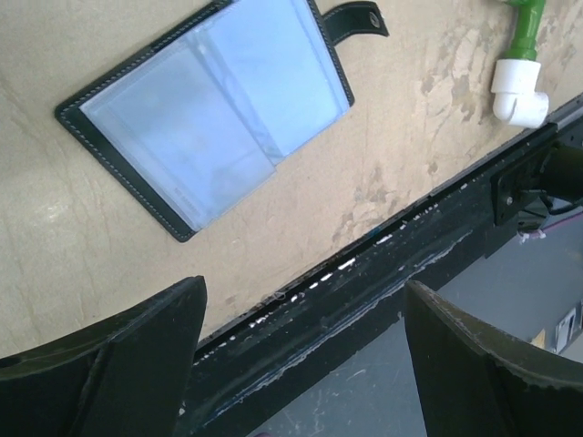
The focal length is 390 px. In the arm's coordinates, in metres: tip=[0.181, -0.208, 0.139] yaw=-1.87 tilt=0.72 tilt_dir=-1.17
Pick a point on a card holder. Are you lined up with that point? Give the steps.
Card holder: pixel (209, 106)
Going straight down, the gripper lands at: (198, 196)
Gap right in the picture ≈ 0.012 m
Gap up in the picture ≈ 0.053 m
Picture right, in the arm's axes = (cos(yaw), sin(yaw)) = (cos(-1.87), sin(-1.87)) = (-0.295, -0.956)
Picture up, in the arm's axes = (-sin(yaw), cos(yaw)) = (0.956, -0.295)
Move = gap right * picture right + gap up * picture up = 0.012 * (-0.295, -0.956) + 0.053 * (0.956, -0.295) = (0.047, -0.027) m
New position = tip + move = (0.181, -0.208) + (0.047, -0.027) = (0.228, -0.235) m
Distance to move = sqrt(0.047^2 + (-0.027)^2) = 0.054 m
Lined up (within 0.02 m)? 0.054 >= 0.02, so no
